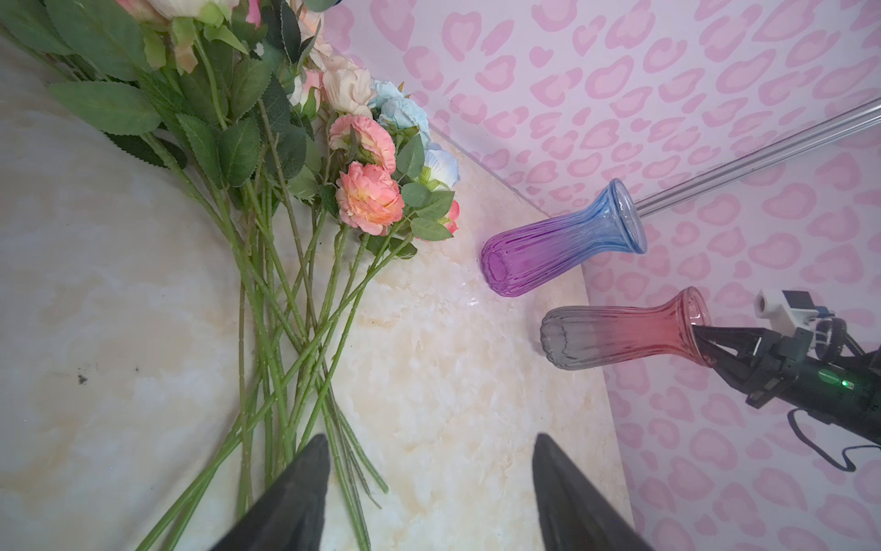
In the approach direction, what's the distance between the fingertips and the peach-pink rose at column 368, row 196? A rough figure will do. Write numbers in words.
twenty-four centimetres
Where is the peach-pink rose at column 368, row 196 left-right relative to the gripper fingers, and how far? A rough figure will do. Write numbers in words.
left by six centimetres
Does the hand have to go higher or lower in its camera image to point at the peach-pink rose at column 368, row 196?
up
